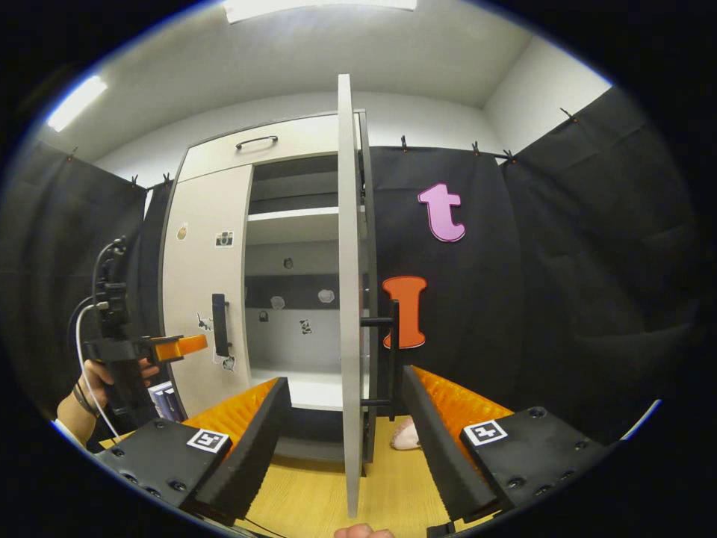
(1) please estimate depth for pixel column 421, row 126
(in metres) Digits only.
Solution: 1.497
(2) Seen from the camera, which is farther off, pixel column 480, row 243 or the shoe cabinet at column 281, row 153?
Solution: pixel column 480, row 243
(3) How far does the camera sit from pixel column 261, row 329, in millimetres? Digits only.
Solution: 789
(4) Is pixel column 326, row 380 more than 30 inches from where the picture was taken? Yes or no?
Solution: No.
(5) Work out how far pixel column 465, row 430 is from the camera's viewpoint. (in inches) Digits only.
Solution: 2.6
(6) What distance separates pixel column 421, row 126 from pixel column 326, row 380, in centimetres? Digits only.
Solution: 192.8
